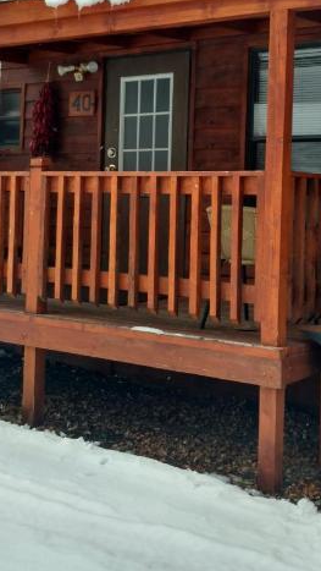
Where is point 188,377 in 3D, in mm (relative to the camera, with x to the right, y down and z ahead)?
(228, 745, 7380)

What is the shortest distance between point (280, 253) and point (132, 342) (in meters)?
1.23

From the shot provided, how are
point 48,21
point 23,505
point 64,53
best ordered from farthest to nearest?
point 64,53 > point 48,21 > point 23,505

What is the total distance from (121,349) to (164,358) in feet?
1.12

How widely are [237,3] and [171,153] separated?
2396 mm

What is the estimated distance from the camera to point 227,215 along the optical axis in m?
6.18

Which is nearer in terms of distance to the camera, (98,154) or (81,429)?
(81,429)

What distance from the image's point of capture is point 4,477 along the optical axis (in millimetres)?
5028

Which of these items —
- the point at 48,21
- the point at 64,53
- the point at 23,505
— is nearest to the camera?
the point at 23,505

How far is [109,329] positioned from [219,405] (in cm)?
153

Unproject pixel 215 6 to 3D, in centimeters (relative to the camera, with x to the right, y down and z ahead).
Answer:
(34, -169, 524)

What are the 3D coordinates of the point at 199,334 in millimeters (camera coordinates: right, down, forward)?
(239, 297, 5518)

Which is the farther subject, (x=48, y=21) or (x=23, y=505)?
(x=48, y=21)

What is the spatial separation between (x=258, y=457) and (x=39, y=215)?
7.30ft

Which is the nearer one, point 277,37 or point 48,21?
point 277,37

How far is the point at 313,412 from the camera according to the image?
6.70m

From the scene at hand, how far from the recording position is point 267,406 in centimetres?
512

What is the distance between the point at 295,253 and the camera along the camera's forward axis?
5408 millimetres

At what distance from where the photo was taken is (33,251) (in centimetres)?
621

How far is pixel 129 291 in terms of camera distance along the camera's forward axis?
19.1 ft

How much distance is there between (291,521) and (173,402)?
253 centimetres

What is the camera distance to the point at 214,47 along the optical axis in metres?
7.01

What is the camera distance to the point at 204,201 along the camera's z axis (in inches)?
270
